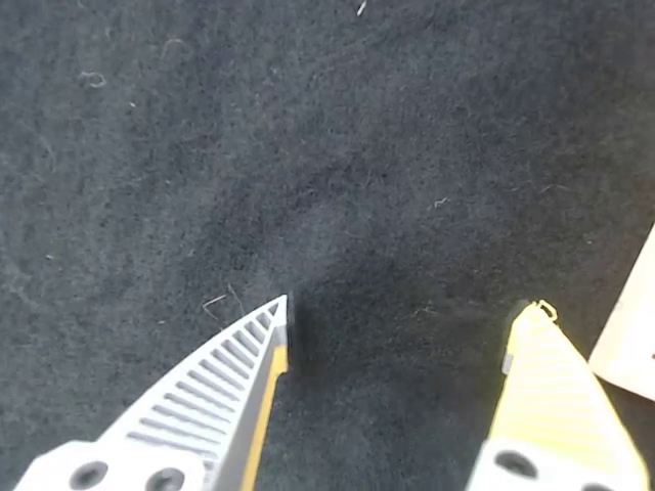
Query: what is distance of pixel (603,179) to the camera
Result: It's roughly 0.121 metres from the lens.
Query: how far between pixel (603,179) and pixel (550,91)
Result: About 0.027 metres, straight-line.
Query: From this vantage point, how far off is pixel (101,364)?
Result: Around 0.127 metres.
Query: how far is pixel (495,194) from pixel (108,41) in real life
Result: It comes to 0.105 metres.
